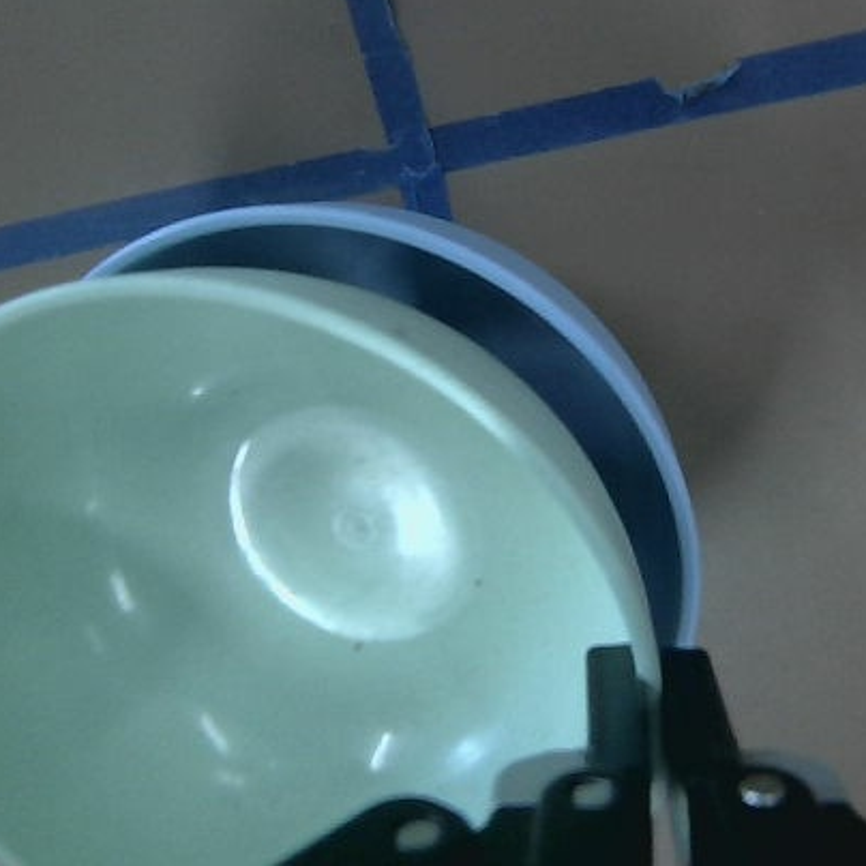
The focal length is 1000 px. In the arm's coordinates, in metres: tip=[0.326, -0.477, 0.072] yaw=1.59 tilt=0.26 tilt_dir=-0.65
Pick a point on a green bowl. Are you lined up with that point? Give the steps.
Green bowl: at (254, 564)
Where the gripper would land: (679, 500)
Gap right in the image ≈ -0.088 m
Gap up in the image ≈ 0.000 m
Image right, in the arm's axes = (cos(yaw), sin(yaw)) = (cos(1.59), sin(1.59)) = (-0.019, 1.000)
Image up, in the arm's axes = (-sin(yaw), cos(yaw)) = (-1.000, -0.019)
Move = gap right · image right + gap up · image up = -0.088 · (-0.019, 1.000) + 0.000 · (-1.000, -0.019) = (0.002, -0.088) m
Goal = tip + move = (0.326, -0.477) + (0.002, -0.088) = (0.328, -0.565) m
Length of the move = √(0.002² + (-0.088)²) = 0.088 m
Lined up (within 0.02 m)? 0.088 ≥ 0.02, so no
